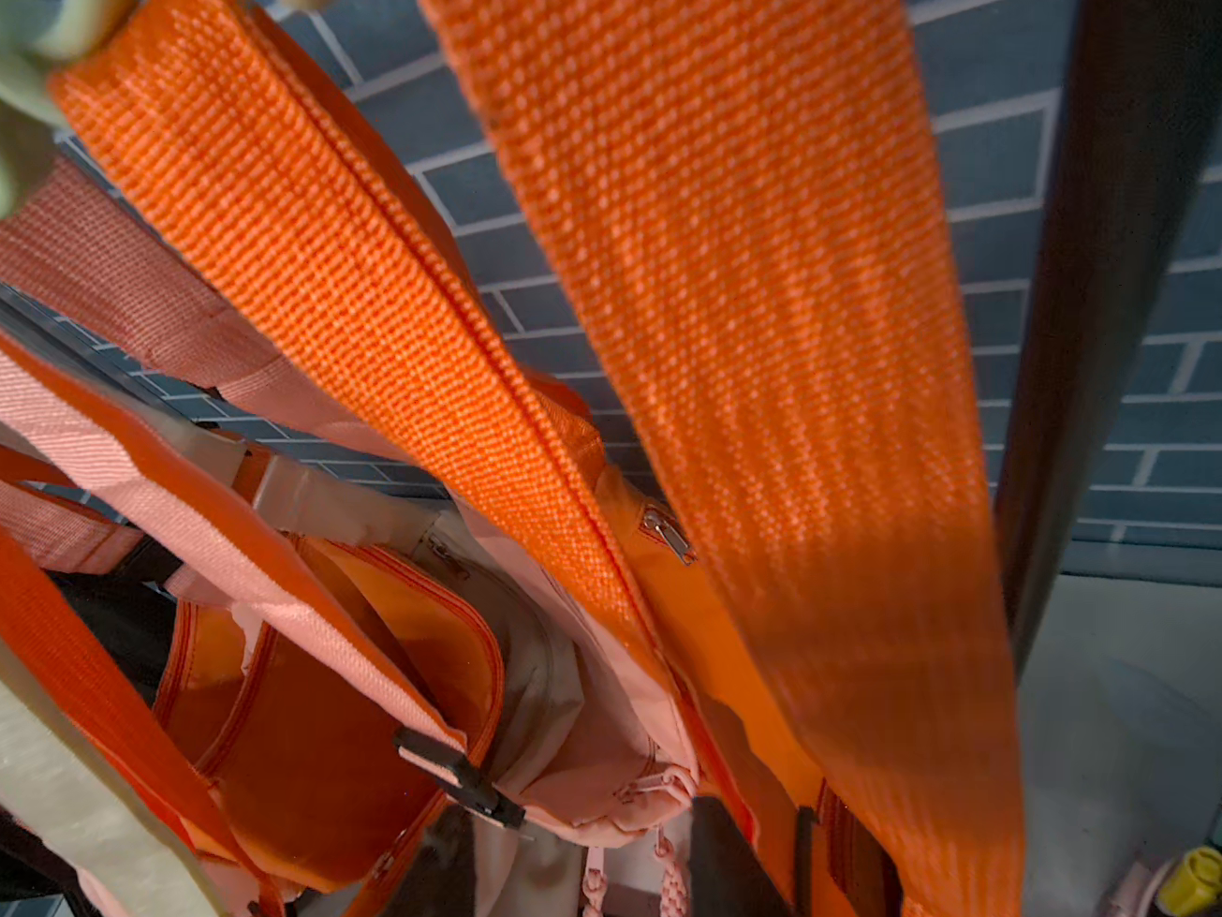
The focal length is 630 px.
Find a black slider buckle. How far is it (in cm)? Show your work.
Pixel: (464, 785)
Edge pixels: (400, 729), (518, 828)
Span in the image = √((518 - 400)² + (828 - 729)²) = 154 px
Physical span ≈ 6.9 cm
Depth = focal length · physical span / span in the image = 630 · 6.9 / 154 = 28.2 cm
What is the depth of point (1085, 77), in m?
0.071
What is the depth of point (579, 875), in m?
0.408
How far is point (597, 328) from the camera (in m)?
0.069
